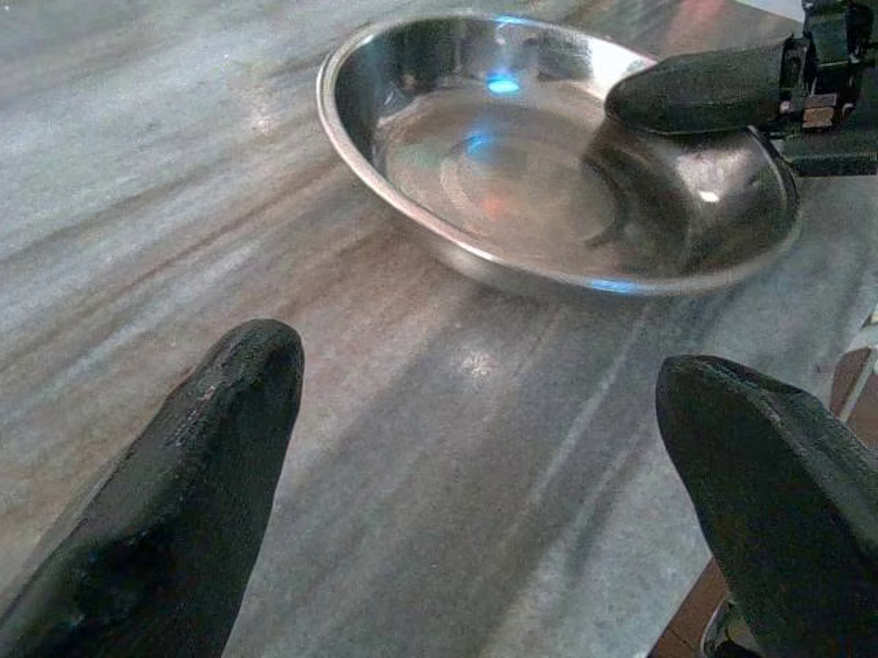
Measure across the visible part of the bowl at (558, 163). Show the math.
True size ≈ 15.3 cm
Edge pixels: (319, 110), (796, 216)
Size in the image = √((796 − 319)² + (216 − 110)²) = 489 px
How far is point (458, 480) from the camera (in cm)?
12.8
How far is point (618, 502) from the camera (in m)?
0.128
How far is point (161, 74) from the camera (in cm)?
22.8
